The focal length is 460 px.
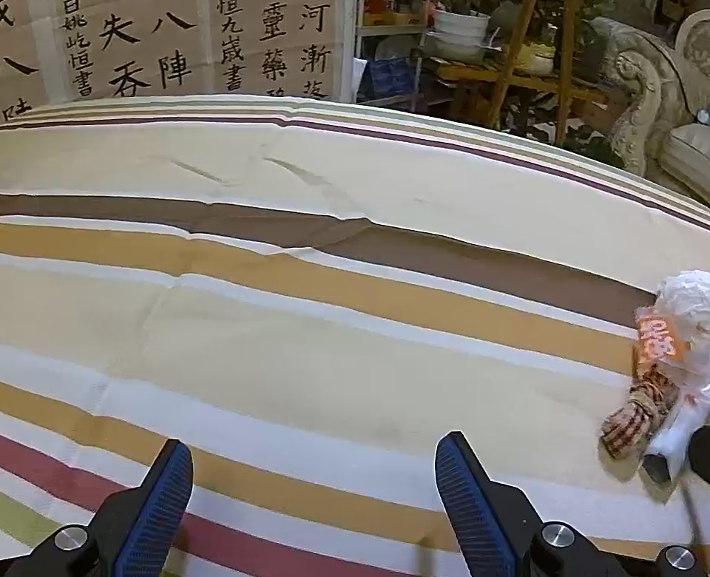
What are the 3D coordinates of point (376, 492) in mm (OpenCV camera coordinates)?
(7, 61, 126)

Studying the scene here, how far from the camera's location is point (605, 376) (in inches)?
6.60

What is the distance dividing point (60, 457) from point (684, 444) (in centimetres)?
22.1

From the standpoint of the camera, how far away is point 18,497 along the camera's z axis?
0.345ft

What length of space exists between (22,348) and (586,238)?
0.29 metres

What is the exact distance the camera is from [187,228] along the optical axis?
8.44 inches

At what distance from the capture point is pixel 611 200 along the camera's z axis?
28.9cm

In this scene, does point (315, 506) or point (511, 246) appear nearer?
point (315, 506)

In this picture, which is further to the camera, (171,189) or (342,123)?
(342,123)

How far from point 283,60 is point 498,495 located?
95.3 cm

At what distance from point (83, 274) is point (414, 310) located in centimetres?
15.1

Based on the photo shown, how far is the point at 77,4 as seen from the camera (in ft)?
1.76

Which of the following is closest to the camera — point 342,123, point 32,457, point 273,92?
point 32,457

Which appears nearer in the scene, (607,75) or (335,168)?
(335,168)

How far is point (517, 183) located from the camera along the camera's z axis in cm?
28.2

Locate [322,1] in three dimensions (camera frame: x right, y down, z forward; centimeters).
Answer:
(-5.2, -61.1, 82.1)

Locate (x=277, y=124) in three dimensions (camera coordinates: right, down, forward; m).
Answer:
(-0.055, -0.123, 0.320)

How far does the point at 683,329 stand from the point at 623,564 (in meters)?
0.14

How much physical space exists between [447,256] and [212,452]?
0.14 m

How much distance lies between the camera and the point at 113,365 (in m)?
0.15

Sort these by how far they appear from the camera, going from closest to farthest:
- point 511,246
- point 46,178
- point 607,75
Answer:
point 511,246, point 46,178, point 607,75

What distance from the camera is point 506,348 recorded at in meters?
0.17

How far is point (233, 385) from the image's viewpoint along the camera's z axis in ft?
0.49
